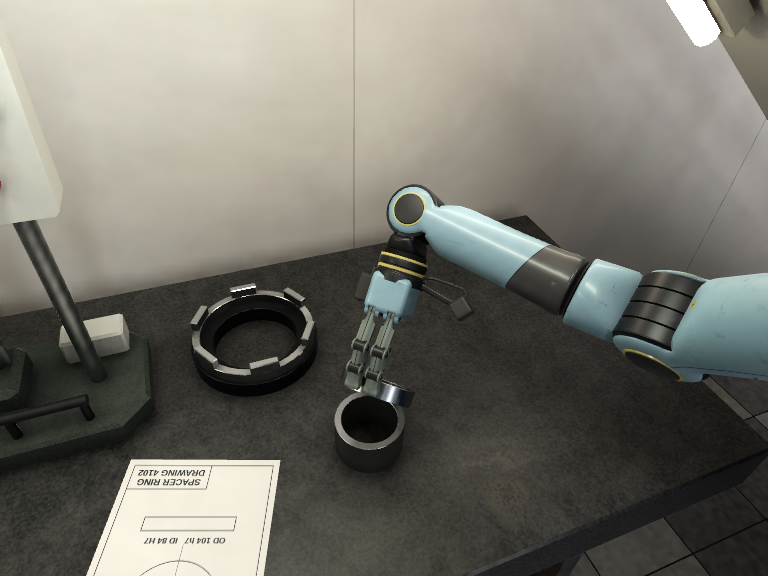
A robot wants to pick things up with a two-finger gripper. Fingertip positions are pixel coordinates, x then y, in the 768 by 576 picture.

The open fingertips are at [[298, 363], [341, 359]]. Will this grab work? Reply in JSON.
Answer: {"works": false, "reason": "finger_hits_object"}

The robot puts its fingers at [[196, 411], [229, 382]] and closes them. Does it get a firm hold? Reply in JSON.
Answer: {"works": false, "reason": "finger_hits_object"}

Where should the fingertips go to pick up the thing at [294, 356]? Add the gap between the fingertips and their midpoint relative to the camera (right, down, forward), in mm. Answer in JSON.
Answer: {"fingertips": [[279, 356], [322, 353]], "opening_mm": 70, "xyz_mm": [-135, 110, 863]}

